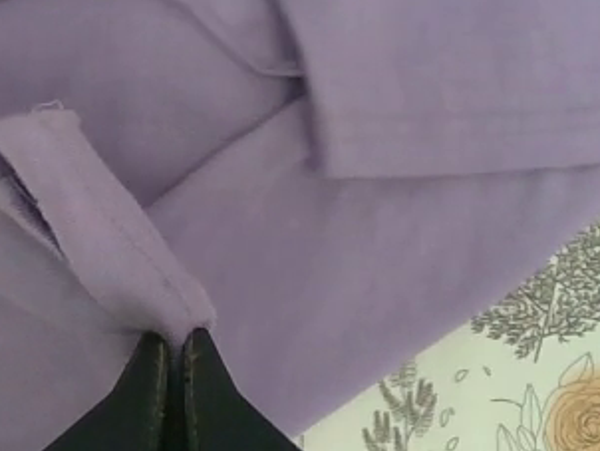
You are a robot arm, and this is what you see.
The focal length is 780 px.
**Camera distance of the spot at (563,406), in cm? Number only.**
29.3

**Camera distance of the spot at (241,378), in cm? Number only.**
26.0

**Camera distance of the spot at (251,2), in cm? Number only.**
25.1

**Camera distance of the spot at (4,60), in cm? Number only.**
23.2

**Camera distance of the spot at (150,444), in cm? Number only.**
8.8

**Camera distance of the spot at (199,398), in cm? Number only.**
10.4

